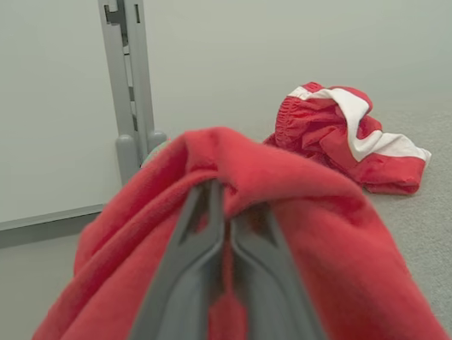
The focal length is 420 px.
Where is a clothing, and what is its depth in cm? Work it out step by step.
Position in the image: (327, 128)
Edge pixels: (282, 102), (424, 168)
Apparent size = √((424 − 282)² + (168 − 102)²) = 157 px
Actual size ≈ 15.3 cm
Depth = focal length × actual size ÷ apparent size = 420 × 15.3 ÷ 157 = 40.9 cm
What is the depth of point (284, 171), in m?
0.098
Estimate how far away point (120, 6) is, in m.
0.790
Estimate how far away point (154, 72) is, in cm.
85.3
